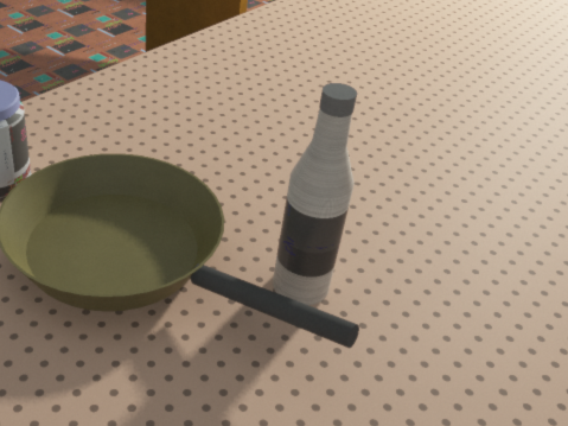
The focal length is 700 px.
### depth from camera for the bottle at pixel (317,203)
Around 64.9 centimetres.

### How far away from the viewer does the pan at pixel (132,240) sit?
Around 76.5 centimetres.

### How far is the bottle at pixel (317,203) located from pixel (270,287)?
Around 13.6 centimetres.

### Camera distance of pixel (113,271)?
Around 72.3 centimetres.

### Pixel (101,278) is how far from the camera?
Around 71.2 centimetres.

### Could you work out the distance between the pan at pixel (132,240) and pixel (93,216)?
Around 6.2 centimetres.

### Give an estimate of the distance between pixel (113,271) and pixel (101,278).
Around 1.6 centimetres.

